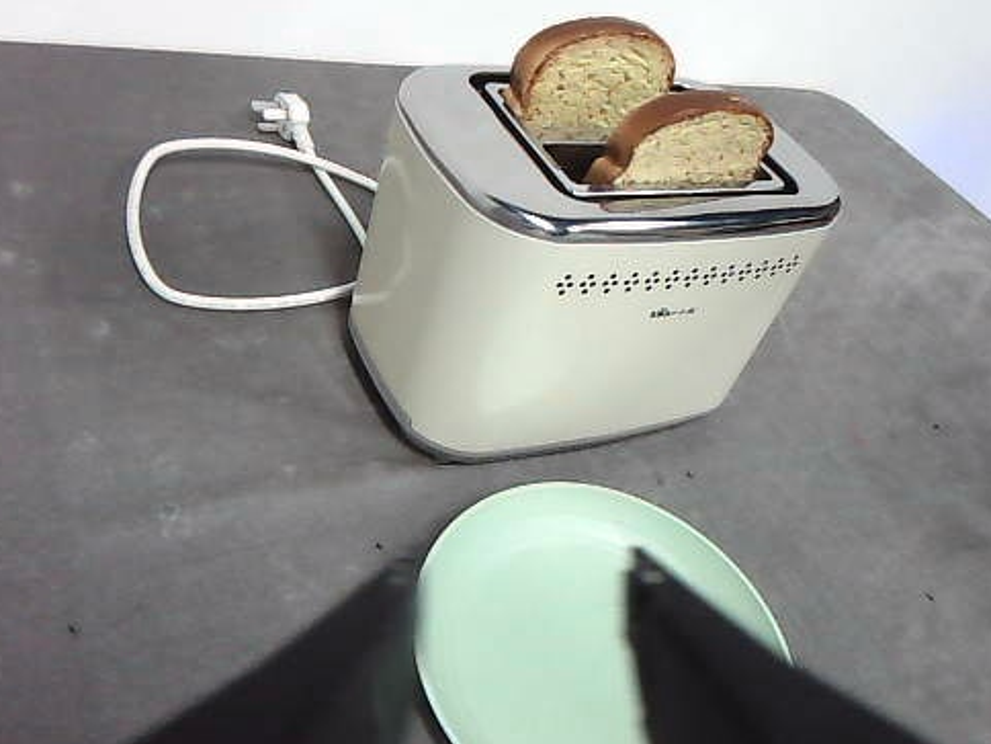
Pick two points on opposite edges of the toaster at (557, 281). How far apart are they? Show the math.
True size ≈ 24.2 cm
Edge pixels: (365, 244), (769, 323)
Apparent size = sqrt((769 - 365)^2 + (323 - 244)^2) = 412 px
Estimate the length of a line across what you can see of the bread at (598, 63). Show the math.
True size ≈ 8.5 cm
Edge pixels: (525, 121), (646, 27)
Apparent size = sqrt((646 - 525)^2 + (121 - 27)^2) = 153 px
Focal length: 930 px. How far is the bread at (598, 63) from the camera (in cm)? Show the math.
Distance from the camera = focal length * true size / apparent size = 930 * 8.5 / 153 = 51.7 cm
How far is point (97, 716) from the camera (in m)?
0.384
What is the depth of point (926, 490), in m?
0.658
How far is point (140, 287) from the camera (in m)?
0.570
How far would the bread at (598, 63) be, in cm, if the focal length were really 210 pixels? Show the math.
Distance from the camera = focal length * true size / apparent size = 210 * 8.5 / 153 = 11.7 cm
